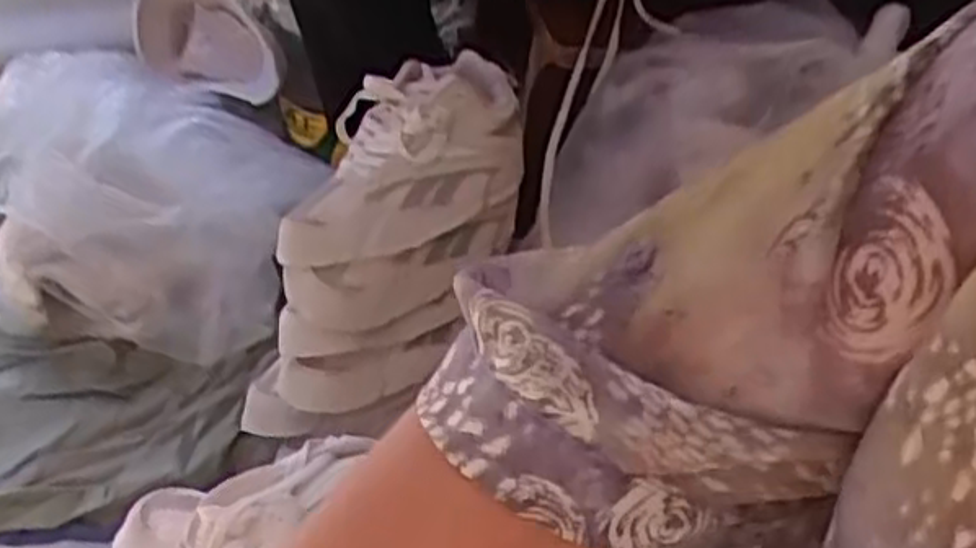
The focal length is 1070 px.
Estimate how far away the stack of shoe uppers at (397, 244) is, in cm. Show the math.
Edge pixels: (488, 60), (265, 438)
Real size ≈ 36.1 cm
Size in pixels = sqrt((488 - 265)^2 + (438 - 60)^2) = 439 px
Distance = focal length * real size / size in pixels = 1070 * 36.1 / 439 = 88.0 cm
